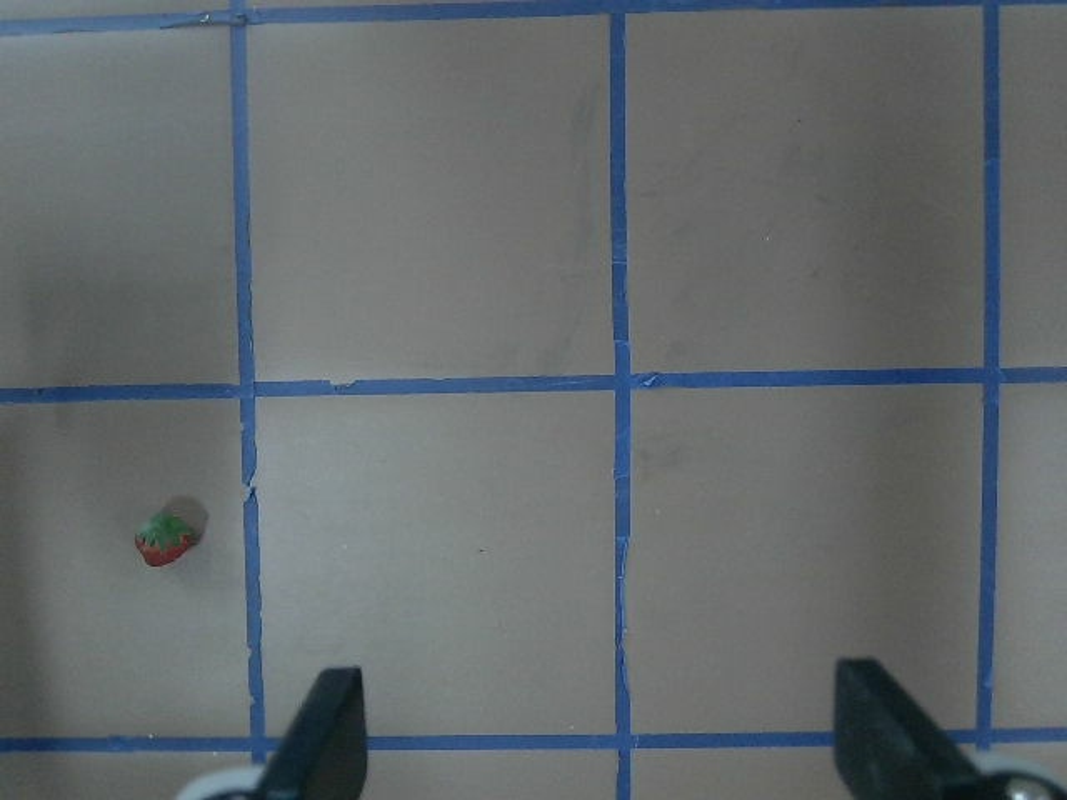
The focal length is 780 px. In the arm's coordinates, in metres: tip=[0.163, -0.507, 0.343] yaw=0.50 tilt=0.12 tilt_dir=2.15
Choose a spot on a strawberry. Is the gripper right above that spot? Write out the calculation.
Strawberry: pixel (164, 540)
Spot straight below the gripper: (566, 497)
Error right in the image ≈ -0.252 m
Error up in the image ≈ -0.019 m
Image right, in the arm's axes = (cos(yaw), sin(yaw)) = (cos(0.50), sin(0.50)) = (0.878, 0.479)
Image up, in the arm's axes = (-sin(yaw), cos(yaw)) = (-0.479, 0.878)
Move = error right × image right + error up × image up = -0.252 × (0.878, 0.479) + (-0.019) × (-0.479, 0.878) = (-0.212, -0.137) m
Goal = tip + move = (0.163, -0.507) + (-0.212, -0.137) = (-0.049, -0.644) m
Length of the move = √((-0.212)² + (-0.137)²) = 0.252 m
Lined up (within 0.02 m)? 0.252 ≥ 0.02, so no
